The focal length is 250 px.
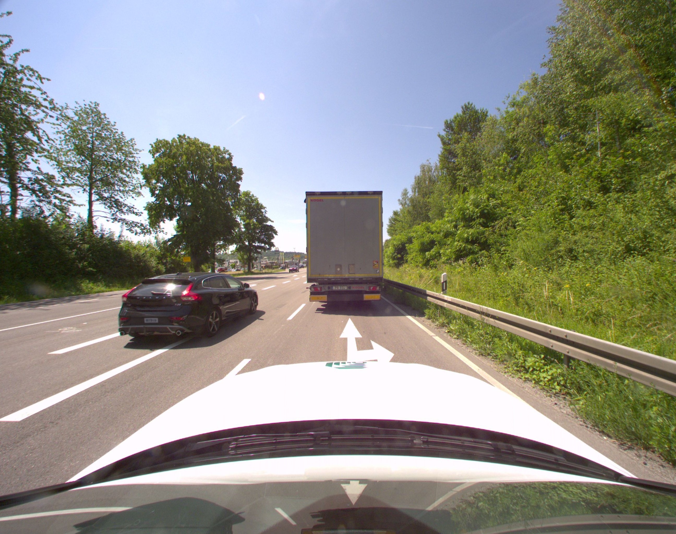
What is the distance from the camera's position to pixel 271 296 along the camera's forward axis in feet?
43.3

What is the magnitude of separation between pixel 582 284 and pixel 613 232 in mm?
2455

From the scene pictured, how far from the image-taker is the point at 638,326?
4610mm

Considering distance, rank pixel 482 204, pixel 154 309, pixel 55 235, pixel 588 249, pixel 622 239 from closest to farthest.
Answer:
pixel 154 309, pixel 622 239, pixel 588 249, pixel 482 204, pixel 55 235

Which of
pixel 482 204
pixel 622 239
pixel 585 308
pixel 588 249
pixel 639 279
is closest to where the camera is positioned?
pixel 639 279

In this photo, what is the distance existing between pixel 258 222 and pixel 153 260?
980 inches

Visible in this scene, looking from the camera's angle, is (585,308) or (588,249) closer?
(585,308)

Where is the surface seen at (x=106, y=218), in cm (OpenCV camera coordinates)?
(-2289, -450, 2453)

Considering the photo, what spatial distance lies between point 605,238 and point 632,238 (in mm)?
613

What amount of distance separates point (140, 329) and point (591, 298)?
8930mm

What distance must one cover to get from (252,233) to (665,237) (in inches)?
2328

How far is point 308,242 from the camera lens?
819 cm

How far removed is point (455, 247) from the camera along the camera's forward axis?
15803 millimetres

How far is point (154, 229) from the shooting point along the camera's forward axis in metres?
26.0

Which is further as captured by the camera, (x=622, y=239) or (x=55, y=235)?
(x=55, y=235)

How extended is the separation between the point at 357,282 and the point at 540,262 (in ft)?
23.5

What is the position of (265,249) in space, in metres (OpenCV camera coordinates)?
(-18.44, -3.75, 60.64)

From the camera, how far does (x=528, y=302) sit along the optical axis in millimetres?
7273

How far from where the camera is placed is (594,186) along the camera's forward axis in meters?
9.41

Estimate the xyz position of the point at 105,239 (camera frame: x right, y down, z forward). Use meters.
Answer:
(-21.40, -2.29, 22.82)

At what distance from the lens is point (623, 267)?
5.71 m

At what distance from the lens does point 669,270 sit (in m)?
5.36

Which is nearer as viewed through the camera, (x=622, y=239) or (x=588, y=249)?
(x=622, y=239)
